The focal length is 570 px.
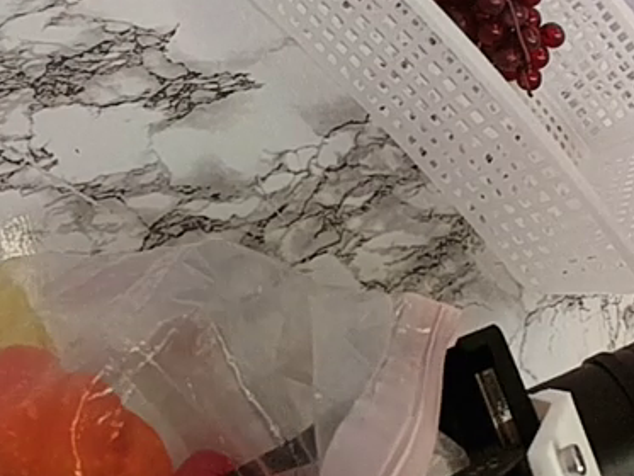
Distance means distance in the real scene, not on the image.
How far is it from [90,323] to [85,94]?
112 mm

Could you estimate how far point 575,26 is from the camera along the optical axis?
416 millimetres

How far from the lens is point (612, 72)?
422 mm

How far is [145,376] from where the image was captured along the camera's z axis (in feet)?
0.70

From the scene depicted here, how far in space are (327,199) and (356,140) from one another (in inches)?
1.91

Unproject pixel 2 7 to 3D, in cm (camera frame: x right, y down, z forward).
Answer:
(-16.0, -12.0, 24.9)

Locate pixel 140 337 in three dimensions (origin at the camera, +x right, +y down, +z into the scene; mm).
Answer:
(-71, 39, 221)

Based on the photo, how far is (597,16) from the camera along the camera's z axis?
15.91 inches

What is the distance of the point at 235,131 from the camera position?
0.29 m

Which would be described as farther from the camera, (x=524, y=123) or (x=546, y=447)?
(x=524, y=123)

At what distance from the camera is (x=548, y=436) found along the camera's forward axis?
0.10 m

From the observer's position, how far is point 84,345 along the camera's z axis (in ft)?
0.69

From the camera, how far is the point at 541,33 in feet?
1.30

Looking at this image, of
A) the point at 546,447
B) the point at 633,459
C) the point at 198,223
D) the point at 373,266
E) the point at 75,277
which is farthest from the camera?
the point at 373,266

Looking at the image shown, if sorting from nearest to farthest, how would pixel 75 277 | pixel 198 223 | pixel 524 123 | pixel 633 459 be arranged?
1. pixel 633 459
2. pixel 75 277
3. pixel 524 123
4. pixel 198 223

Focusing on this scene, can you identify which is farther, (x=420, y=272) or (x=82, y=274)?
(x=420, y=272)

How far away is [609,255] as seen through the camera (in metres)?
0.26

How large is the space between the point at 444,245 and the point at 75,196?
0.21 m

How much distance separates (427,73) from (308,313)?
0.13 meters

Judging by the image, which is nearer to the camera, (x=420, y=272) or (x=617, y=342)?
(x=420, y=272)

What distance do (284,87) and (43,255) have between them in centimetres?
16.4

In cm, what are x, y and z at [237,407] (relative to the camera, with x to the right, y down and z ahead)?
(-3.3, 6.7, 22.2)

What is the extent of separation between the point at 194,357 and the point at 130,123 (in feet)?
0.38
